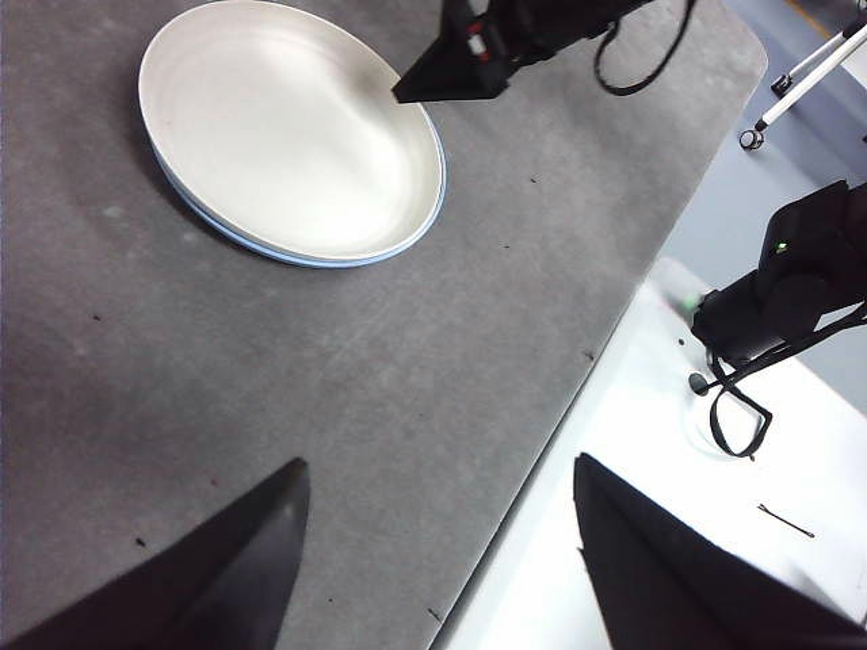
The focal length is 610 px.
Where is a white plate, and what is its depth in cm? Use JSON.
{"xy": [291, 129], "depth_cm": 43.6}
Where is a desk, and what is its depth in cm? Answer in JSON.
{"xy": [272, 381], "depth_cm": 36.0}
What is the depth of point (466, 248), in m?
0.47
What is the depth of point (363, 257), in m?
0.40
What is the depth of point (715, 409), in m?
0.50
